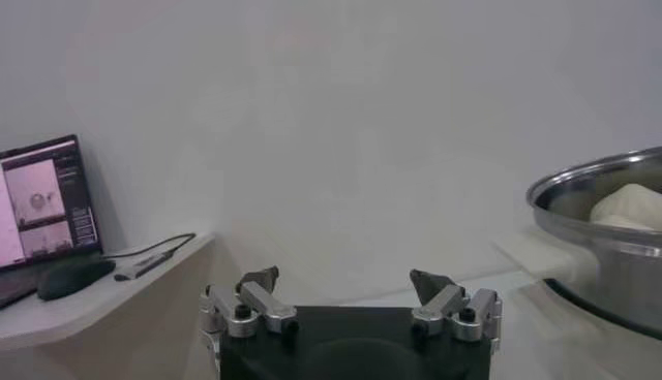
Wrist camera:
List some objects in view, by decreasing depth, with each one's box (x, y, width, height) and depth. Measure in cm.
1. laptop: [0, 135, 101, 174], 69.0 cm
2. black computer mouse: [37, 260, 79, 40], 47.5 cm
3. silver metal pot: [528, 148, 134, 183], 22.4 cm

